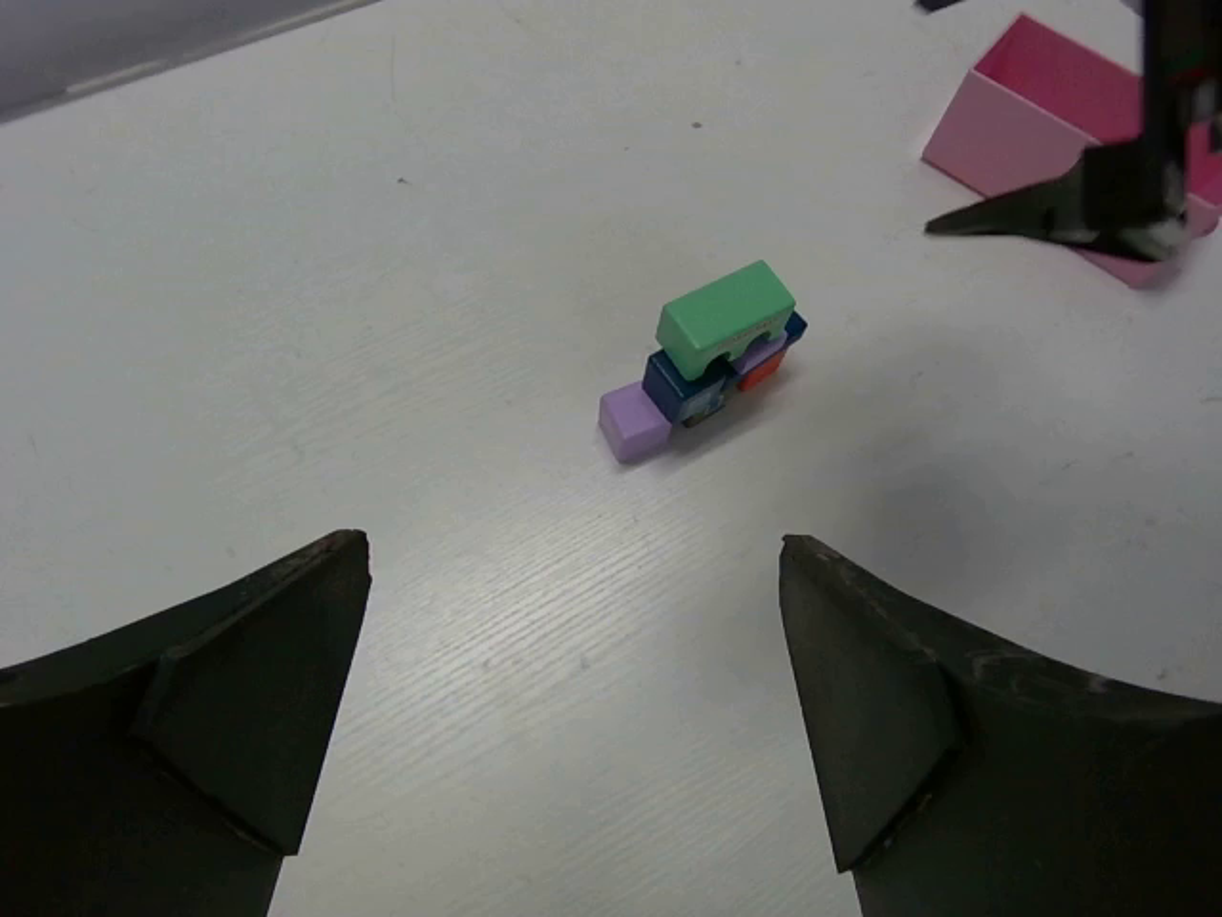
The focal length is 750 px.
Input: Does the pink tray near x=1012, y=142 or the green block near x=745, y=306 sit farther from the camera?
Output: Farther: the pink tray
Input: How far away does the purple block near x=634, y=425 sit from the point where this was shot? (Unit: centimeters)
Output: It's about 39.3 centimeters away.
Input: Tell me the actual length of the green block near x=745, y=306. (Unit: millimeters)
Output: Probably 65 millimeters.
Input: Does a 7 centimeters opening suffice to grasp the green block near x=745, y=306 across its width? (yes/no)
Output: Yes.
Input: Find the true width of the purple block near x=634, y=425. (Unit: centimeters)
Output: Roughly 3.1 centimeters.
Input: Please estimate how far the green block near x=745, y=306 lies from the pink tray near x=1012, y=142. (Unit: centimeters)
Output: Estimated: 26.0 centimeters.
